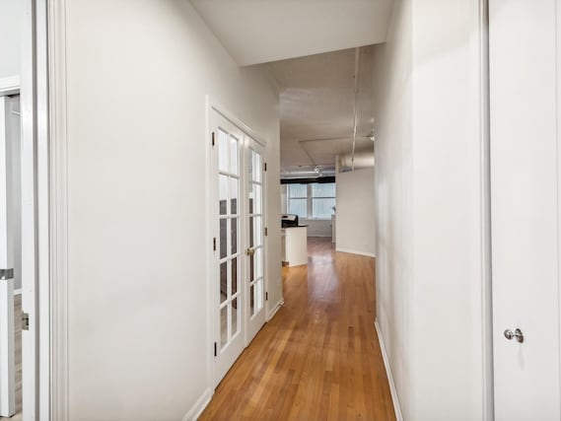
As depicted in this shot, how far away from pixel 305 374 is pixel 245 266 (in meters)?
1.03

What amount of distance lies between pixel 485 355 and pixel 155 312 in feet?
5.06

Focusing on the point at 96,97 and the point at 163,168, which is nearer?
the point at 96,97

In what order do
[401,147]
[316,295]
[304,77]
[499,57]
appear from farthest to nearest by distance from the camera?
[316,295] > [304,77] > [401,147] > [499,57]

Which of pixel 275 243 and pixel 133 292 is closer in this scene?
pixel 133 292

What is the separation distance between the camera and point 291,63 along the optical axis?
3.11 metres

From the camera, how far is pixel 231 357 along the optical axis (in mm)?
2271

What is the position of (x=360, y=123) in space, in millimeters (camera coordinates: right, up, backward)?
(1581, 1726, -5391)

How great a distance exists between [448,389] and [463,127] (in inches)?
47.0

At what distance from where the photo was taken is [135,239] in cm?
126

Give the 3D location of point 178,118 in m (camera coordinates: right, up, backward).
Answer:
(-0.61, 0.55, -1.60)

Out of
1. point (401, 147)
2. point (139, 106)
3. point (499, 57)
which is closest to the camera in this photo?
point (499, 57)

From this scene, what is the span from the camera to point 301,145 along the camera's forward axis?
7.10 meters

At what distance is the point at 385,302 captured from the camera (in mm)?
2425

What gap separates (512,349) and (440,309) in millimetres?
287

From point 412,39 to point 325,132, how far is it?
190 inches

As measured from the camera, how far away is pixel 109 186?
3.67 ft

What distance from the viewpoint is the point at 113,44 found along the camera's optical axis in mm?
1151

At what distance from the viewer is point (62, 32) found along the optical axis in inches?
36.7

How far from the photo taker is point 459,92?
122cm

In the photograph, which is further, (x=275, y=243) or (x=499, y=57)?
(x=275, y=243)

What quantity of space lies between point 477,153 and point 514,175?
242mm

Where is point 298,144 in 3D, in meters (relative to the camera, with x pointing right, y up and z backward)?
(0.45, 1.71, -6.99)
